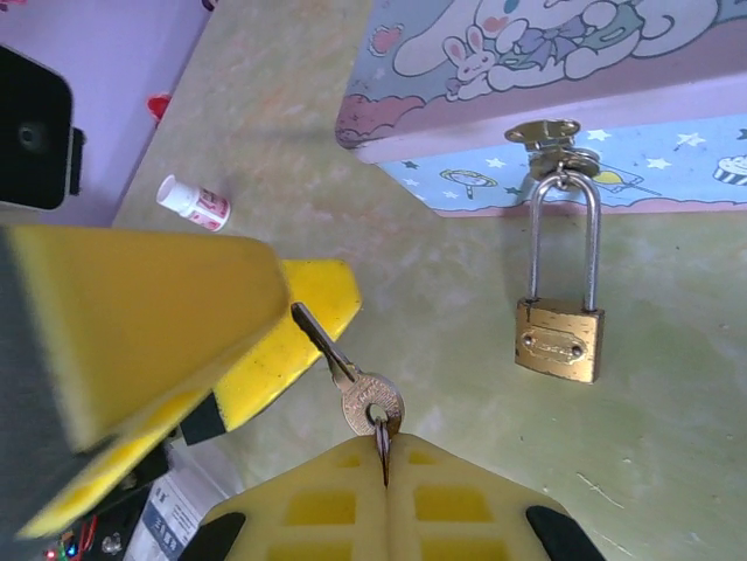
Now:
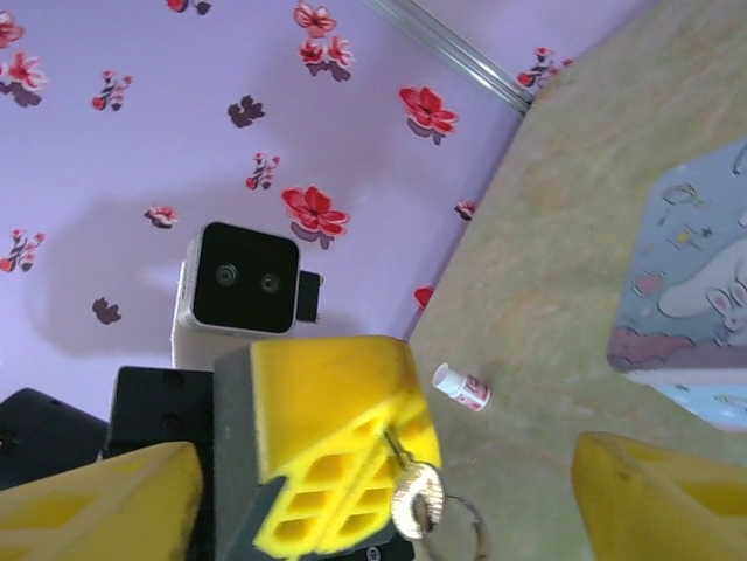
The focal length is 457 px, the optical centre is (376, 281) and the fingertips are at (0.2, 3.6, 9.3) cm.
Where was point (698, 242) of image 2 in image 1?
out of view
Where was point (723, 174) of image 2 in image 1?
out of view
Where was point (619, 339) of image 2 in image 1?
[350, 110]
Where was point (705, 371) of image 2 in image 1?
[432, 132]
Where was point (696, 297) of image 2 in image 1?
[432, 49]
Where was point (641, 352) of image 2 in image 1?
[371, 121]
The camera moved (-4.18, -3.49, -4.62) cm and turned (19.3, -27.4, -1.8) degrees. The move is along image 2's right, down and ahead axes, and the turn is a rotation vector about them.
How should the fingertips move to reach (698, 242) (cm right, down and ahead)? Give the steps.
In image 1: out of view, so can't triangulate
Depth by eye ≈ 21.6 cm
Right of the camera ≈ 15.5 cm
Down from the camera ≈ -1.9 cm
From the fingertips = (right, down, depth) - fingertips = (15.5, -1.9, 21.6) - (0.2, 3.6, 9.3) = (15.3, -5.5, 12.3) cm
Would the fingertips close on that exact spot? no
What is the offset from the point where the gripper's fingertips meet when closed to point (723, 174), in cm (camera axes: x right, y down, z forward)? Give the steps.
In image 1: out of view, so can't triangulate
Depth by eye ≈ 22.4 cm
Right of the camera ≈ 17.3 cm
Down from the camera ≈ -5.3 cm
From the fingertips = (right, down, depth) - fingertips = (17.3, -5.3, 22.4) - (0.2, 3.6, 9.3) = (17.1, -8.9, 13.1) cm
Would the fingertips close on that exact spot? no
